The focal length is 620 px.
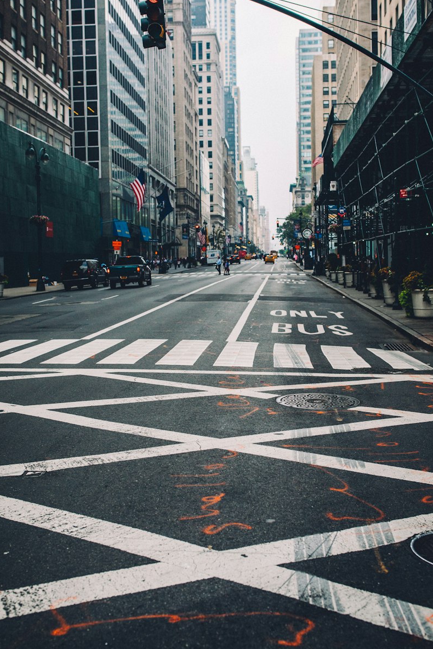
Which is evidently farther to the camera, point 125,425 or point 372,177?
point 372,177

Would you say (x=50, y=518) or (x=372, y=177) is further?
(x=372, y=177)

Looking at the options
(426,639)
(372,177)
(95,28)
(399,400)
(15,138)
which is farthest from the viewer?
(95,28)

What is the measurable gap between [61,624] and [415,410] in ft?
19.1

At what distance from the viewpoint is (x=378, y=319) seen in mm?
19665

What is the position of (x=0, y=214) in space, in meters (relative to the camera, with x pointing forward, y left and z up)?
(44.85, 15.67, 7.97)

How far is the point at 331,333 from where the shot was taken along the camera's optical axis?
638 inches

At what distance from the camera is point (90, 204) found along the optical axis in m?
69.1

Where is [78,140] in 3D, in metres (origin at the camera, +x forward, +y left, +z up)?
(76.28, 17.08, 22.87)

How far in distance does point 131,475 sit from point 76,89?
78627mm

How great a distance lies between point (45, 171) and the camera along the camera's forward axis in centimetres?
5422

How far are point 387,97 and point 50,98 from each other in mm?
41917

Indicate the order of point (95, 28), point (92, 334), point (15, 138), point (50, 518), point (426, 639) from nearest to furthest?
point (426, 639) < point (50, 518) < point (92, 334) < point (15, 138) < point (95, 28)

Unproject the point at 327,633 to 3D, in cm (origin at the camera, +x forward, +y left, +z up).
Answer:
(314, -55, -152)

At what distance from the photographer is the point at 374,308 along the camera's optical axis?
72.9 ft

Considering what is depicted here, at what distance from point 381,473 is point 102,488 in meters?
2.42

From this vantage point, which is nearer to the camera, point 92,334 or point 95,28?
point 92,334

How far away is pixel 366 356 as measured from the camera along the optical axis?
12653mm

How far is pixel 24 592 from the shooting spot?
356 centimetres

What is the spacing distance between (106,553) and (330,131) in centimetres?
8078

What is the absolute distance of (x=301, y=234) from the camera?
71026 millimetres

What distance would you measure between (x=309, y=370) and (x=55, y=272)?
5014 centimetres

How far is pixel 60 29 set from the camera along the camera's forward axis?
61659mm
